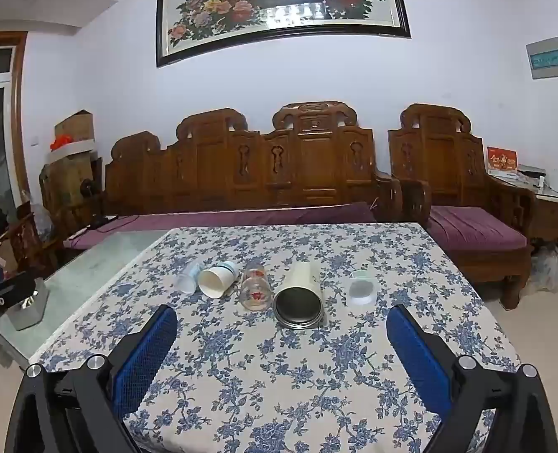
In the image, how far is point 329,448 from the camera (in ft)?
0.73

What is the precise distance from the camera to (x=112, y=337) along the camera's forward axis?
0.42 metres

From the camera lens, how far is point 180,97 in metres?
1.61

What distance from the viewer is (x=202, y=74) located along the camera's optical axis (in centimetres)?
152.9

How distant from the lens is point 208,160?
165.6 centimetres

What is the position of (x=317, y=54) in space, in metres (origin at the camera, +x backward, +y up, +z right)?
(-1.372, 1.103, 0.238)

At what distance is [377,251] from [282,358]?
0.45m

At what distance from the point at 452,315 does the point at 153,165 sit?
1968mm

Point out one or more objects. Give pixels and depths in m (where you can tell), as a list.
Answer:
- white paper cup [217, 278]: 0.540 m
- cream steel-lined tumbler [299, 295]: 0.466 m
- small pale green cup [360, 289]: 0.474 m
- clear plastic cup [189, 278]

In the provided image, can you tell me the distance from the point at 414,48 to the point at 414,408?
1.86 metres

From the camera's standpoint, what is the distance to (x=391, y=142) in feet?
4.68

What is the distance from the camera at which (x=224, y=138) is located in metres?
1.61

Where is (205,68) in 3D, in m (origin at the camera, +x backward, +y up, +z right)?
(-1.513, 1.113, -0.514)

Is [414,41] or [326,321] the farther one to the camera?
[414,41]

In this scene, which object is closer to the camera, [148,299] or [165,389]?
[165,389]

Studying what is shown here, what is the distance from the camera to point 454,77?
3.974 ft

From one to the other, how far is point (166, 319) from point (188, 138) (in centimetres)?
179.9

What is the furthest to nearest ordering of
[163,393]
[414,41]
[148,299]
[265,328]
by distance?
[414,41]
[148,299]
[265,328]
[163,393]
